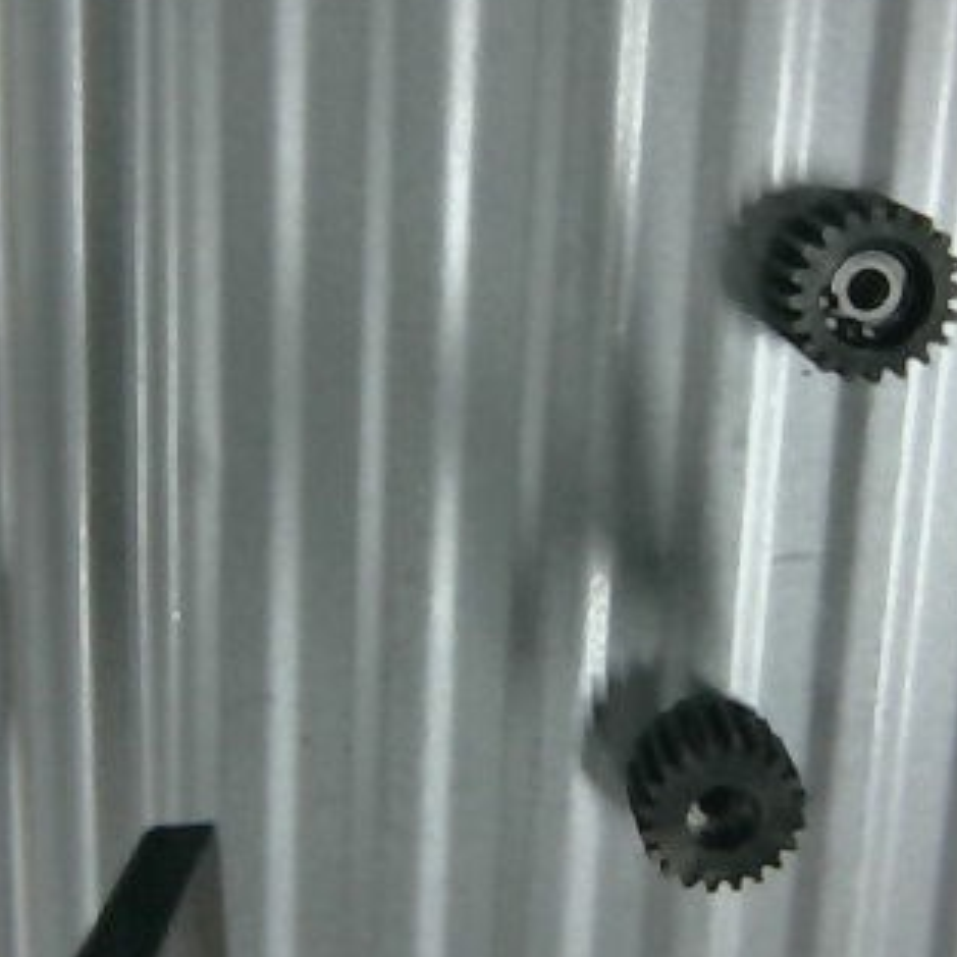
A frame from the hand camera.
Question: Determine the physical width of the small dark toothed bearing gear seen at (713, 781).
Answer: about 2.1 centimetres

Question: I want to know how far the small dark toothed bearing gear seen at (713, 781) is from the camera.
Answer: about 18.2 centimetres

